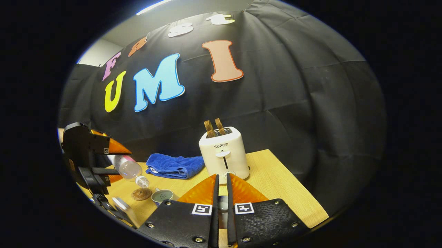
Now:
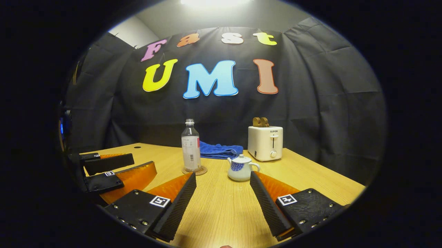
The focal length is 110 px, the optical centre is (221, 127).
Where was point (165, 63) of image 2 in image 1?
[117, 78]
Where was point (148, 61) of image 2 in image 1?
[107, 79]
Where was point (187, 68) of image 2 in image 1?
[134, 77]
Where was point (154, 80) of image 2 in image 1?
[111, 99]
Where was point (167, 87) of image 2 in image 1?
[121, 103]
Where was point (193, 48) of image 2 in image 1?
[141, 53]
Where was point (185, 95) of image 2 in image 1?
[136, 109]
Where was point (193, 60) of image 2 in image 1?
[140, 67]
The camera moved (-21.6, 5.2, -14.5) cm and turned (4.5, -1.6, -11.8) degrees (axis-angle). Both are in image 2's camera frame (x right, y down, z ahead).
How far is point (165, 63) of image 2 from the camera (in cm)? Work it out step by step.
Match in image 1: (117, 78)
Lens distortion: too large to triangulate
Depth ≈ 65.4 cm
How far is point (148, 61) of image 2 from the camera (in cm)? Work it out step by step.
Match in image 1: (107, 79)
Lens distortion: too large to triangulate
Depth ≈ 65.6 cm
